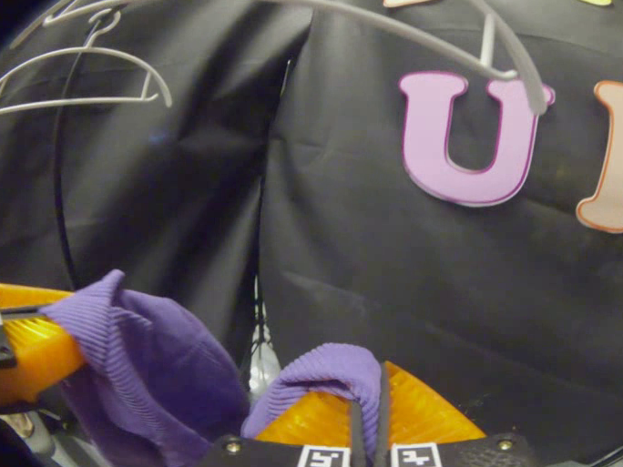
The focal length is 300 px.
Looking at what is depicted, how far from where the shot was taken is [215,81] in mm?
564

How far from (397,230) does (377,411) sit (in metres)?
0.523

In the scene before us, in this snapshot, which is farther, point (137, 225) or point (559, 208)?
point (137, 225)

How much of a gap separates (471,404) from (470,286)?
0.329m

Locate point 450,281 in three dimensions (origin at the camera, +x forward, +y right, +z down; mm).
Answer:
(509, 267, 106)

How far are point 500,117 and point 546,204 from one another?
0.195 meters

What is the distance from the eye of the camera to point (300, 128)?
715mm

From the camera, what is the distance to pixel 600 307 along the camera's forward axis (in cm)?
30.2

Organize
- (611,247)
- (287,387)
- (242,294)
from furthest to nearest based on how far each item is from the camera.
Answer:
(242,294) → (611,247) → (287,387)

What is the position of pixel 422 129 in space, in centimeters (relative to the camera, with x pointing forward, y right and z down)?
(51.7, 21.2, -24.0)

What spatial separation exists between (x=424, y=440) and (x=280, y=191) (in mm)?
732

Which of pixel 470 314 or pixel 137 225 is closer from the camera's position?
pixel 470 314

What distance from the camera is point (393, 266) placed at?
0.586m

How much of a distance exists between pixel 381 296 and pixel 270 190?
426 mm

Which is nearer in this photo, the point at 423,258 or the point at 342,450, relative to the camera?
the point at 342,450

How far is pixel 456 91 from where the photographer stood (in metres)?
0.441

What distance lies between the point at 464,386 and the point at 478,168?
0.520 m

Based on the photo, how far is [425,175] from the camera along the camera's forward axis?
1.749 feet

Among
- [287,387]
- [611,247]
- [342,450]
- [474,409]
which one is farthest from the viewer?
[474,409]

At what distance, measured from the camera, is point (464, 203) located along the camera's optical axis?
1.585ft

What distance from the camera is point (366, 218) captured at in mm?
624

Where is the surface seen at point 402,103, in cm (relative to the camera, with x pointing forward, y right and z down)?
(53.2, 17.6, -31.4)

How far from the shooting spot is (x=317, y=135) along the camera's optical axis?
69.1 centimetres
